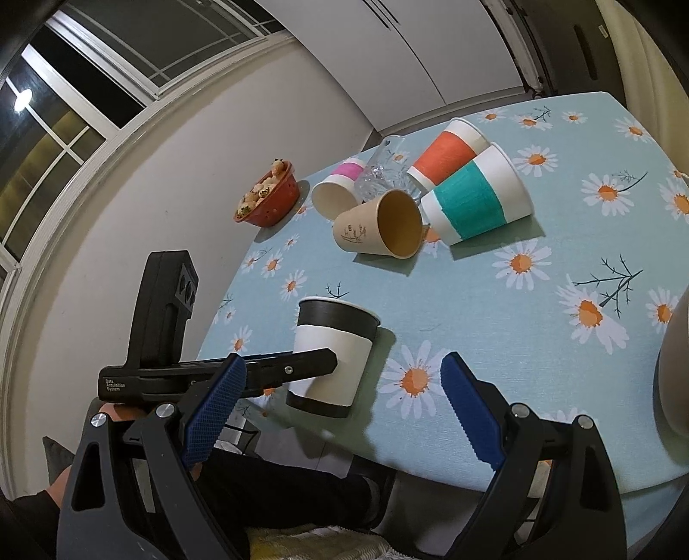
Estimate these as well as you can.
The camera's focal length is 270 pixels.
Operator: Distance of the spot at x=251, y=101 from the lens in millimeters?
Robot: 896
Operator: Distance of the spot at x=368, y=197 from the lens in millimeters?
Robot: 314
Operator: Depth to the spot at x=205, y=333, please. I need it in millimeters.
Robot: 770
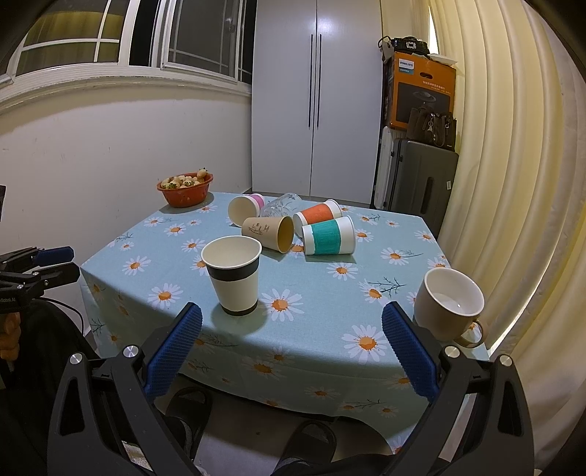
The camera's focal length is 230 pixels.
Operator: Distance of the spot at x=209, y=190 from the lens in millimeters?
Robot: 1377
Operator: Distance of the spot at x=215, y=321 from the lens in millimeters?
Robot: 284
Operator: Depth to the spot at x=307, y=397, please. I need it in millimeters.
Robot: 312
